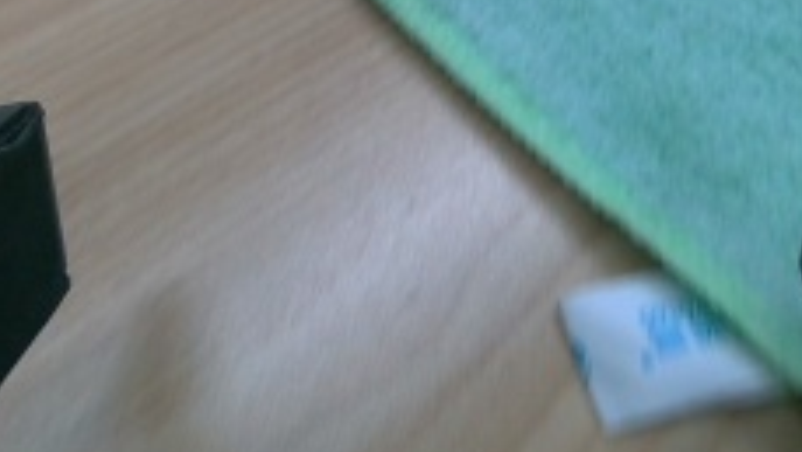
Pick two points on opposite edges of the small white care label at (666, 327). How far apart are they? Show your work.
True size ≈ 2.1 cm
Edge pixels: (655, 273), (685, 414)
Size in pixels = sqrt((685 - 655)^2 + (414 - 273)^2) = 144 px
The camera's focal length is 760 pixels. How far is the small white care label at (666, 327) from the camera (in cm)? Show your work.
Distance from the camera = focal length * true size / size in pixels = 760 * 2.1 / 144 = 11.1 cm
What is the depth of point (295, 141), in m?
0.133
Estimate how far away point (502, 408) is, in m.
0.113
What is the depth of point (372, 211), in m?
0.127
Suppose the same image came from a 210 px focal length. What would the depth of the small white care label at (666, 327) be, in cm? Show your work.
Distance from the camera = focal length * true size / size in pixels = 210 * 2.1 / 144 = 3.1 cm
